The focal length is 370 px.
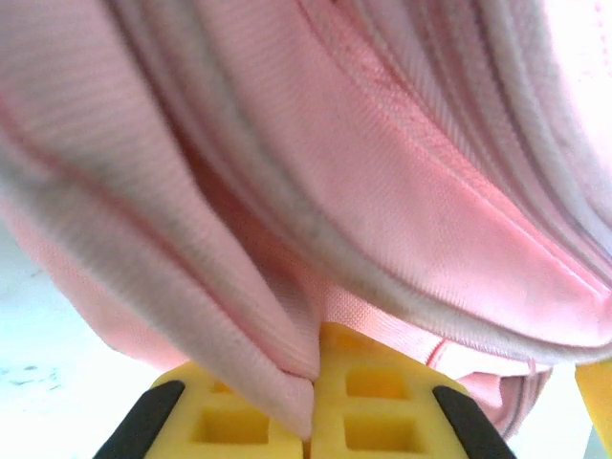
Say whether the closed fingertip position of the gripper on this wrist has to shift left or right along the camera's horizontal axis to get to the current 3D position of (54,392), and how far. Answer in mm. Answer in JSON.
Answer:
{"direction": "left", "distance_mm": 77}

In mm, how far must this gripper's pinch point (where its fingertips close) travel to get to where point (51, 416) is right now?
84

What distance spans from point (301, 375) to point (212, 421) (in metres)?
0.017

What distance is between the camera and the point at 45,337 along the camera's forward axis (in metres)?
0.108

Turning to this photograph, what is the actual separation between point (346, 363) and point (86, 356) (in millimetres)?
89

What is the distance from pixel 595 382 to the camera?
161 mm

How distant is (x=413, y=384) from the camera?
0.065m

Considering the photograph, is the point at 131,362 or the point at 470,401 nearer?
the point at 470,401

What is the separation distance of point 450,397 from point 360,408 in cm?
1.5

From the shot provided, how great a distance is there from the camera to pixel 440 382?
0.214 feet

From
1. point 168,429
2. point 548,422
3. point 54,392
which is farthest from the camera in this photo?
point 548,422

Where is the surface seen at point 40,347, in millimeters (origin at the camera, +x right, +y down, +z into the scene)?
(-77, 35, 108)

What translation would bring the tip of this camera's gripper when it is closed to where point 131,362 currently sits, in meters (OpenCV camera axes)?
(-0.059, 0.015, 0.028)

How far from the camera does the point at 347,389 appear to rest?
7.1 centimetres

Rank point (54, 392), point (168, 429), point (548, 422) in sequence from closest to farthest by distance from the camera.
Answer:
point (168, 429), point (54, 392), point (548, 422)

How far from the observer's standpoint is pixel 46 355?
0.357 feet

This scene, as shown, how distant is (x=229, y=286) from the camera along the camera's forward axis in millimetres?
64

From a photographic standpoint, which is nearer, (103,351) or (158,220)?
(158,220)

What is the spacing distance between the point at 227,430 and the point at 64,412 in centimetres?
8.4

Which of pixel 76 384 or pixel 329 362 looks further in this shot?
pixel 76 384

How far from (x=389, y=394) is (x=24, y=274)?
0.102 meters

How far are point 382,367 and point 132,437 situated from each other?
0.144ft

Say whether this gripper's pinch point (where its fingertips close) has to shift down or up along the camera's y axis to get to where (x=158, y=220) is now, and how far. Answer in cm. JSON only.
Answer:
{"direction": "up", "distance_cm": 3.1}

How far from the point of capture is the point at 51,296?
108 millimetres

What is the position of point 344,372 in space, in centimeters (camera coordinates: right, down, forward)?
(0.8, 2.7, 7.0)

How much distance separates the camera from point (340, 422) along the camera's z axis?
0.183 feet

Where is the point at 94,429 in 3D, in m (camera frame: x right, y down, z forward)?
(-0.068, 0.065, 0.120)
